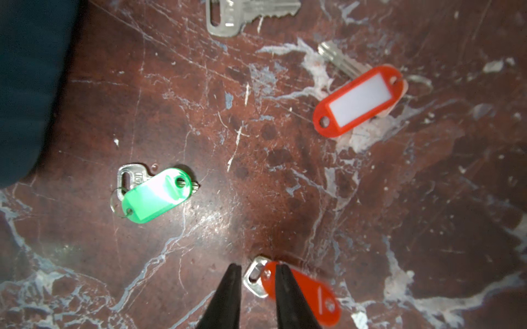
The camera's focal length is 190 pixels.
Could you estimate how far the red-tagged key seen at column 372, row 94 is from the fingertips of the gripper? 0.109 metres.
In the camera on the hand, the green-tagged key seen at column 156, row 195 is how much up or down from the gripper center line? Up 0.020 metres.
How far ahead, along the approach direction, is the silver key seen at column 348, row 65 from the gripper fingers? 0.056 metres.
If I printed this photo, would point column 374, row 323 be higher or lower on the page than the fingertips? Lower.
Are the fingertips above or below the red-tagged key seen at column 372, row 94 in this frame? Below.
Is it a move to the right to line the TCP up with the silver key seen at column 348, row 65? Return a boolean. True
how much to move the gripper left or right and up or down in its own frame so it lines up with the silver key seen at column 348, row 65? Right 0.051 metres / up 0.089 metres.
